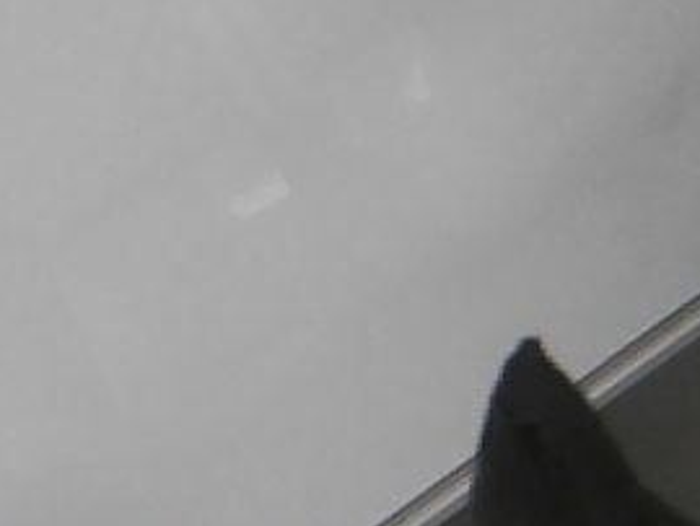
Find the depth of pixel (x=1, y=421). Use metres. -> 0.361
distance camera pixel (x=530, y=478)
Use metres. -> 0.107
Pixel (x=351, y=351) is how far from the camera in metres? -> 0.420
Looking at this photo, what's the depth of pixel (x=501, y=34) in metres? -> 0.393
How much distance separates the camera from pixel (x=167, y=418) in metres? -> 0.393
